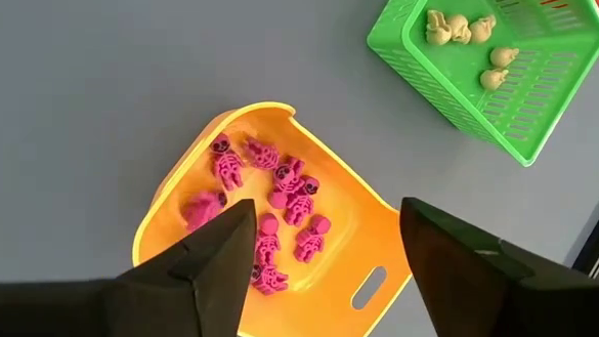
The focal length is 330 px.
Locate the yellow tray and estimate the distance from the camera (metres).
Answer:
[381, 240], 0.225 metres

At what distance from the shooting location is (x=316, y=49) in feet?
0.678

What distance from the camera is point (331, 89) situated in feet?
0.713

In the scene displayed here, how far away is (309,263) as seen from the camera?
0.775 feet

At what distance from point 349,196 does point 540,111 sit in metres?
0.163

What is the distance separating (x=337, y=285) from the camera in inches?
9.10

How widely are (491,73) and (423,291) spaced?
0.232m

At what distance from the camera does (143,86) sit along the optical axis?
6.80 inches

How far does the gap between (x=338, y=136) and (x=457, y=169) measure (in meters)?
0.126

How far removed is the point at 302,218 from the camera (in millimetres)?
217

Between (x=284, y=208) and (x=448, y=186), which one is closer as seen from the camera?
(x=284, y=208)

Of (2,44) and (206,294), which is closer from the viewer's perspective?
(206,294)

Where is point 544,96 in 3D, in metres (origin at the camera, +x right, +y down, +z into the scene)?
(0.187, -0.055, 0.252)

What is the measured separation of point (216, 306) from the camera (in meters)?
0.069

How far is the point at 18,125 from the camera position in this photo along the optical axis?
155mm

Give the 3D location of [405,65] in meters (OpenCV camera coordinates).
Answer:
(0.065, -0.063, 0.201)

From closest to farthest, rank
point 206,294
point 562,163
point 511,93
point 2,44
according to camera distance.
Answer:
1. point 206,294
2. point 2,44
3. point 511,93
4. point 562,163

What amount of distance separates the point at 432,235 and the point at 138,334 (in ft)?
0.230
